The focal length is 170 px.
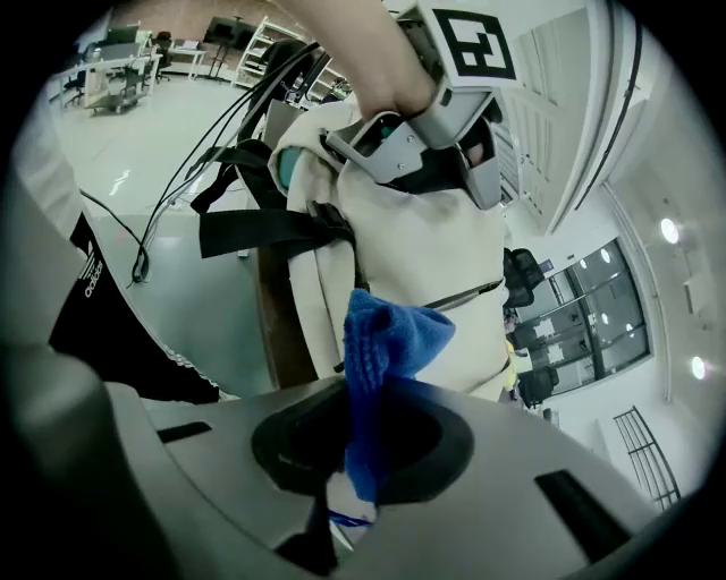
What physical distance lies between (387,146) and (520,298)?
57.31 inches

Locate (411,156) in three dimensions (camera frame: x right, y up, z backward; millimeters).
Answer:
(36, 111, -118)

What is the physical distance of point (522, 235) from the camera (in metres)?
3.77

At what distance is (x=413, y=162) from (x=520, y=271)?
58.58 inches

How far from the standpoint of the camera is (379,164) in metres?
0.12

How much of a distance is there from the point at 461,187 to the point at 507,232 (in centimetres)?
574.9

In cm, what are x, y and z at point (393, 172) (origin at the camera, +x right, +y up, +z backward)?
(2.2, 10.1, -12.8)

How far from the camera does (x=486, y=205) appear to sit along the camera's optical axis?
0.524 feet

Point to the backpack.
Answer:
(420,249)

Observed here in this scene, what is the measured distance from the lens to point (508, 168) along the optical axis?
1324 mm

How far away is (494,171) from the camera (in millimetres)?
120

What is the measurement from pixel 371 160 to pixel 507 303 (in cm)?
142.9

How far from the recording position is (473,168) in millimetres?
119

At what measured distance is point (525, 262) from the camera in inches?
41.10

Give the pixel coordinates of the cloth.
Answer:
(380, 339)

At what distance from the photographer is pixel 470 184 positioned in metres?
0.14
